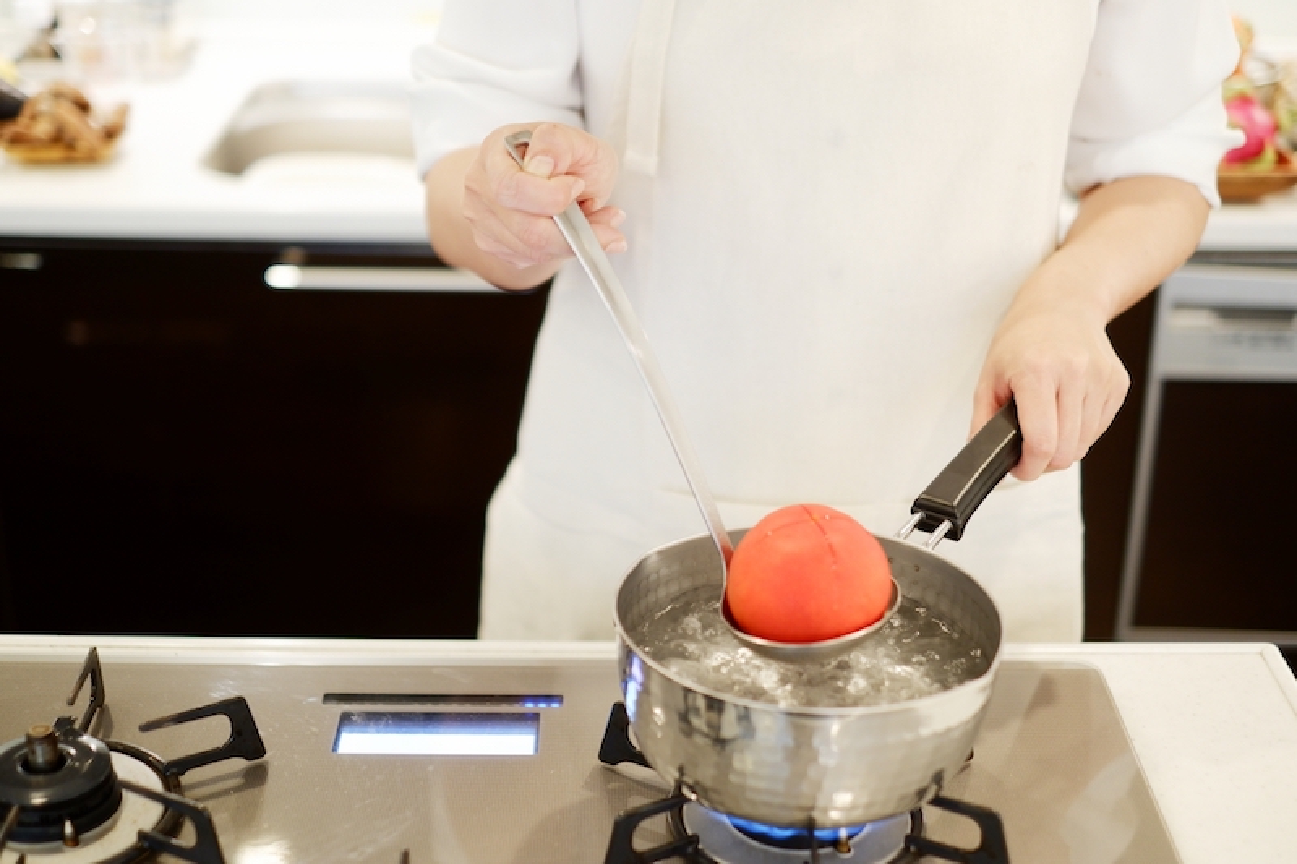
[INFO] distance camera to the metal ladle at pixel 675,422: 1077 millimeters
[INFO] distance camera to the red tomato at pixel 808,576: 968 millimeters
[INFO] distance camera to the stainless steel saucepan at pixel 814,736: 898 millimeters
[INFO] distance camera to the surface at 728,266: 1333 millimeters
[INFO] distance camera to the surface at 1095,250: 1313 millimeters
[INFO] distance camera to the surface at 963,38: 1277 millimeters
